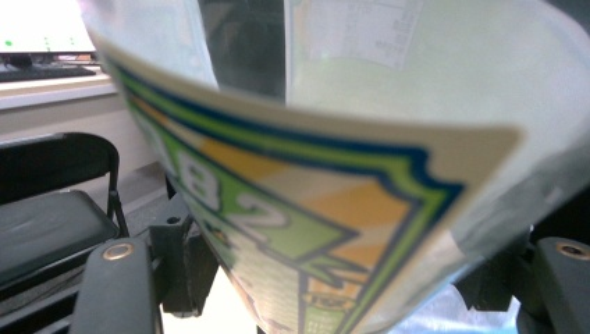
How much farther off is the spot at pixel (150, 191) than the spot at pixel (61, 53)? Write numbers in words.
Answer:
nineteen inches
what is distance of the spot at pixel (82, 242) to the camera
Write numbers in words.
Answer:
thirty-four inches
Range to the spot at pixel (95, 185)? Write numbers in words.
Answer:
fifty-two inches
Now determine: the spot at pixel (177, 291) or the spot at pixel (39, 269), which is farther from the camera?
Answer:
the spot at pixel (39, 269)
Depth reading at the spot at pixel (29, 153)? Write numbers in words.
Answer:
twenty-six inches
